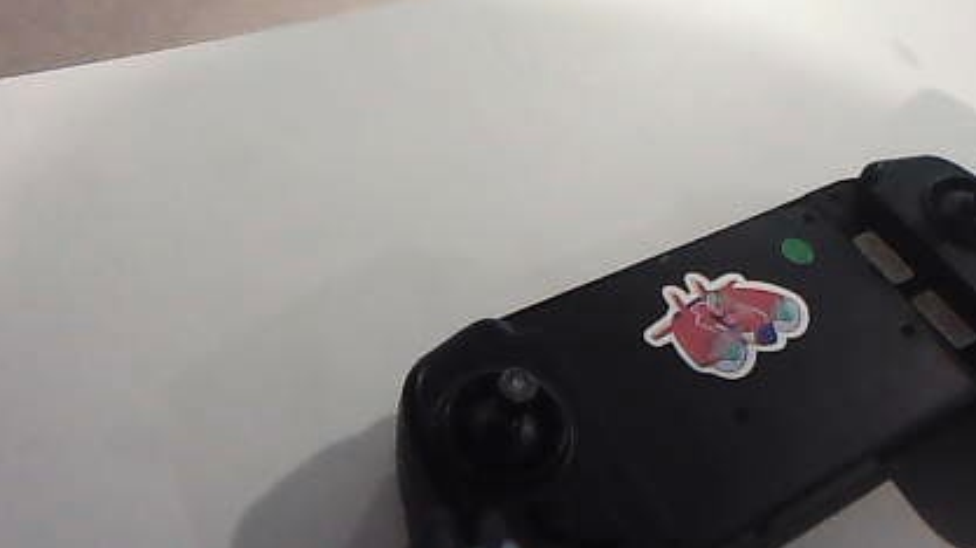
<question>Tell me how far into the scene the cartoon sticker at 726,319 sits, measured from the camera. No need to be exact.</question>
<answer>About 30 centimetres</answer>
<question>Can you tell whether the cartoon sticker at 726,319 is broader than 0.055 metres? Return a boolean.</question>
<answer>False</answer>
